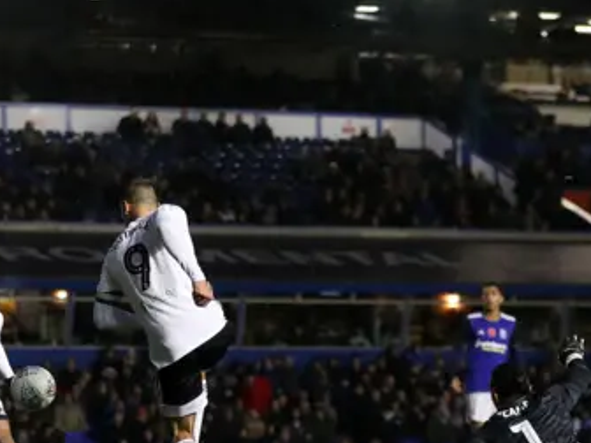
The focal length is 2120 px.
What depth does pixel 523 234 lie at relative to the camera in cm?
3686

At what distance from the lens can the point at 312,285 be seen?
118 ft

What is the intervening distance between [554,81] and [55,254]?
1285 cm

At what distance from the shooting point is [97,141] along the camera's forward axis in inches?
1428

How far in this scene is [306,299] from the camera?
36.1 meters

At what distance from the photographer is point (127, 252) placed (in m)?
12.7

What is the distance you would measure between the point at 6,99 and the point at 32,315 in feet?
15.7

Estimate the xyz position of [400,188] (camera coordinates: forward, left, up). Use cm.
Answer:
(3741, -183, 57)

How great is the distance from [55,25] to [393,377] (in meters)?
11.2

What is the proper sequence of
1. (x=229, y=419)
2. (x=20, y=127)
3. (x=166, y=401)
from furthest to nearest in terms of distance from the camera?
(x=20, y=127), (x=229, y=419), (x=166, y=401)

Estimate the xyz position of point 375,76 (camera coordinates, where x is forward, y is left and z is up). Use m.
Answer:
(41.20, -1.55, 2.81)

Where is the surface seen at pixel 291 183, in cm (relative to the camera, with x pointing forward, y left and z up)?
(3713, 8, 66)

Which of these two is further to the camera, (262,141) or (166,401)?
(262,141)

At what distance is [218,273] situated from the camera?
3520 centimetres

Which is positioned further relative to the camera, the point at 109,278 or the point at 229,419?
the point at 229,419

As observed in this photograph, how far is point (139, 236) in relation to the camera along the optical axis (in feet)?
41.5

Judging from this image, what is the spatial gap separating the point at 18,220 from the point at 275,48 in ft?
34.6

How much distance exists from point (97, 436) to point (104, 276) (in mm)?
18135

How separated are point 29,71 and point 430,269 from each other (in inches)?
332

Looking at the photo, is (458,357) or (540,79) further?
(540,79)

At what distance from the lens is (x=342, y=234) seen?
35.8 m

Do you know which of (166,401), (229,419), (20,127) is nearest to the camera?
(166,401)

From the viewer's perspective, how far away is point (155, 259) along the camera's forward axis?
41.6 feet
